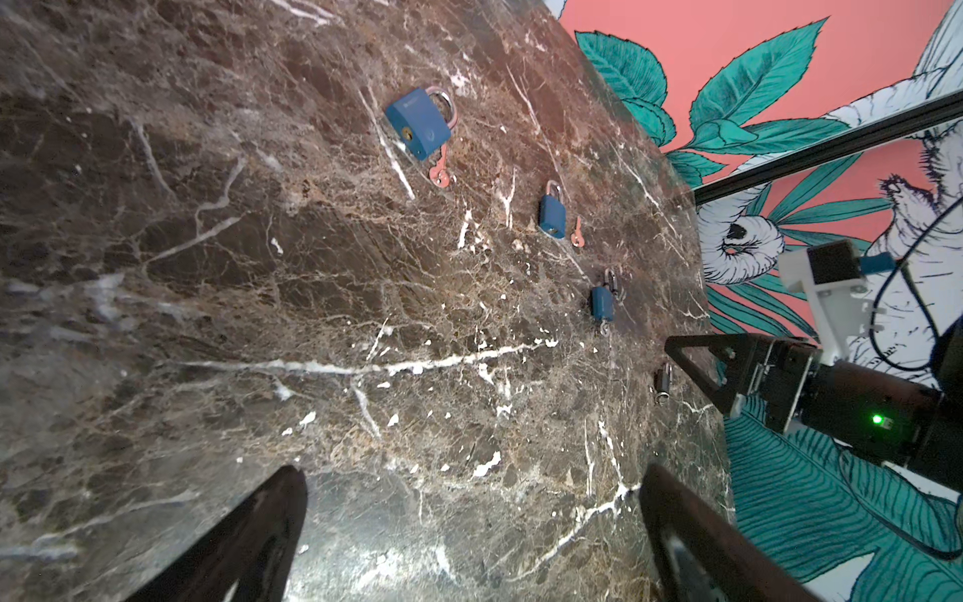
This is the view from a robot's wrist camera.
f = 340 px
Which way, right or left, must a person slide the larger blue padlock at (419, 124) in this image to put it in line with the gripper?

right

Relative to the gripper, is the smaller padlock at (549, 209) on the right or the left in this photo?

right

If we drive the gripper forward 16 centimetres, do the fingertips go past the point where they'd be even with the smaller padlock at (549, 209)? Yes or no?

no

